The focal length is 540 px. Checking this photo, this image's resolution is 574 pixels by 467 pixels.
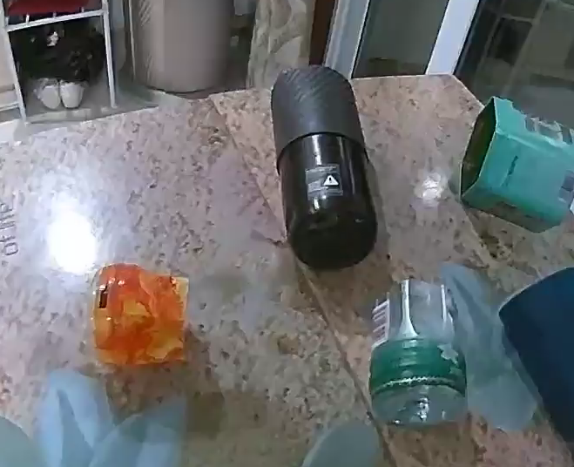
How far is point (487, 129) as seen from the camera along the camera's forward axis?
18.84 inches

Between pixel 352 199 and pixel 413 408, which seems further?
pixel 352 199

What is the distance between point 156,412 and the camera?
1.052 ft

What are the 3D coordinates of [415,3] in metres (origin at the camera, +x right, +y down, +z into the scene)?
(0.419, -0.748, 1.577)

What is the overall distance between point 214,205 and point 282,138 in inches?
3.09

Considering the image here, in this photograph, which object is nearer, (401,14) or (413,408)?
(413,408)

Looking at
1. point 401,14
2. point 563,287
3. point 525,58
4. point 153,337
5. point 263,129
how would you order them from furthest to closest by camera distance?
1. point 525,58
2. point 401,14
3. point 263,129
4. point 563,287
5. point 153,337

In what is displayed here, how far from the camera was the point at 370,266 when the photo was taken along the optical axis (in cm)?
42.5

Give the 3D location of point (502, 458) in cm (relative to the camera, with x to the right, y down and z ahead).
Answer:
(15.7, 15.2, 33.3)

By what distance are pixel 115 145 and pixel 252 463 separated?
1.026ft

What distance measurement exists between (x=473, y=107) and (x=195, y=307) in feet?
1.413

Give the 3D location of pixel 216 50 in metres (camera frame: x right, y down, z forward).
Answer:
(-0.219, -0.616, 1.701)

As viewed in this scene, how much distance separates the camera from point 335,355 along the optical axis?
36.7cm

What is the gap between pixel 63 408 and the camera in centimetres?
31.1

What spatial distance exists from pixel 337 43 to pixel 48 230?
1488mm

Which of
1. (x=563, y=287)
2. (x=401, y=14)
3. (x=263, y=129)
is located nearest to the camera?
(x=563, y=287)

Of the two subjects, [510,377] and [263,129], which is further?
[263,129]

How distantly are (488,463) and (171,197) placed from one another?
0.324 meters

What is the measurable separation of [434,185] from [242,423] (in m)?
0.299

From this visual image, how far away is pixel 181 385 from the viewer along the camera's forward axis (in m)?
0.335

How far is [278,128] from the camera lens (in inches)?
17.46

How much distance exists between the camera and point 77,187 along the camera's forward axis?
437 mm

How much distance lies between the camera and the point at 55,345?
0.339m
